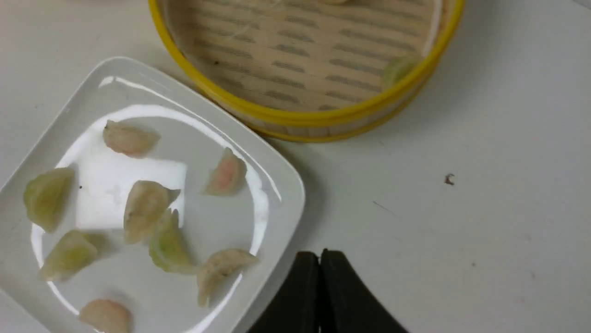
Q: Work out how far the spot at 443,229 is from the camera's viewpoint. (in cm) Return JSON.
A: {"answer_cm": 36.8}
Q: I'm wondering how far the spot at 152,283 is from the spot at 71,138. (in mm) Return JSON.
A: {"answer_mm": 154}
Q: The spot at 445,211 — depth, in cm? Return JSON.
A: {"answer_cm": 37.0}
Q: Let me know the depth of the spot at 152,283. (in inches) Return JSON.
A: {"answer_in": 14.5}
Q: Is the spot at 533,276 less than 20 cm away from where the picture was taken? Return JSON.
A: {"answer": false}
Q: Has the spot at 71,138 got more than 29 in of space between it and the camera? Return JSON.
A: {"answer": false}
